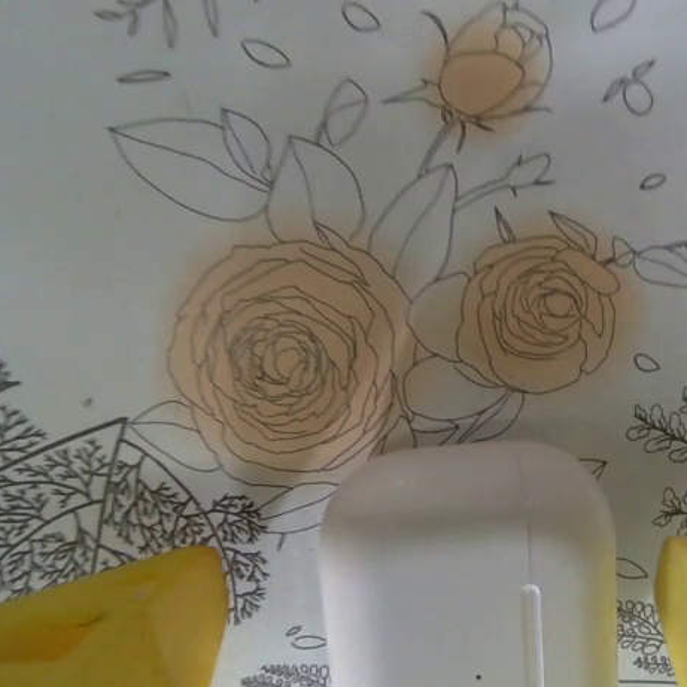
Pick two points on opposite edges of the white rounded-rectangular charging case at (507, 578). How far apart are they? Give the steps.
Actual size ≈ 4.3 cm
Opposite edges: (321, 578), (614, 578)
Size in the image = 614 − 321 = 293 px
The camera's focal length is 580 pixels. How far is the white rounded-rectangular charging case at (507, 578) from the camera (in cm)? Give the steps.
Depth = focal length × actual size / size in the image = 580 × 4.3 / 293 = 8.5 cm
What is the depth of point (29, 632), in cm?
6.5
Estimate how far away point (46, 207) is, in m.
0.090
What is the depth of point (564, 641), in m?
0.081
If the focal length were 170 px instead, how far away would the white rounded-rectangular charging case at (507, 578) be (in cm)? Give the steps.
Depth = focal length × actual size / size in the image = 170 × 4.3 / 293 = 2.5 cm
